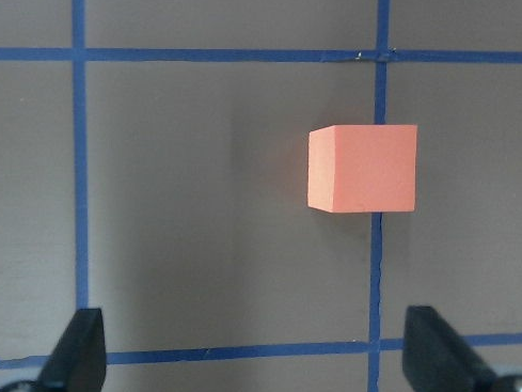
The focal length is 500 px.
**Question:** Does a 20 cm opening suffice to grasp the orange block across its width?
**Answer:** yes

